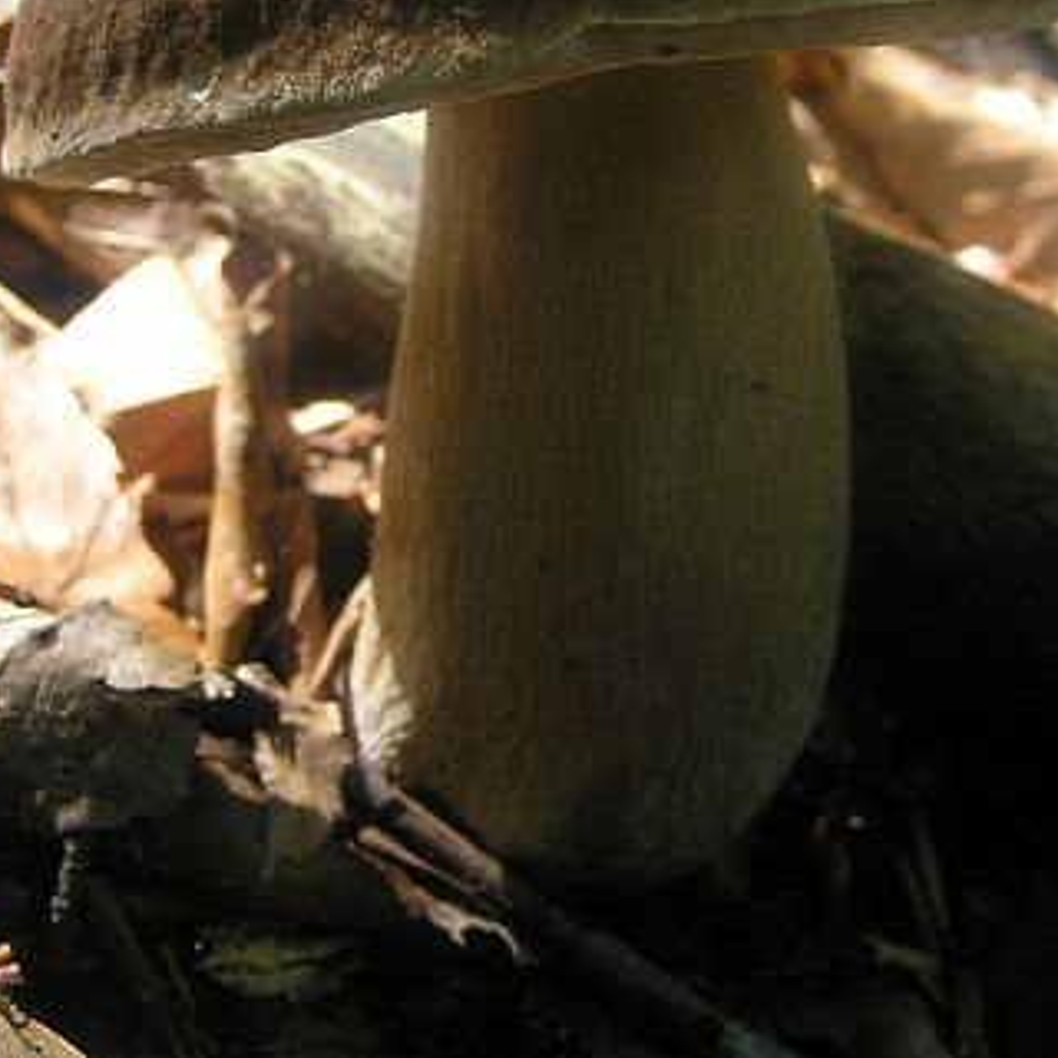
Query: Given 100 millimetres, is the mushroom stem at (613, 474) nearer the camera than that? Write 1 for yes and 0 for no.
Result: 0
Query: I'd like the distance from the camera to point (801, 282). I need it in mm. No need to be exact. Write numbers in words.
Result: two hundred forty-six millimetres
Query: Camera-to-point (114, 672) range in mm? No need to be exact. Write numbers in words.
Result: two hundred thirty-eight millimetres
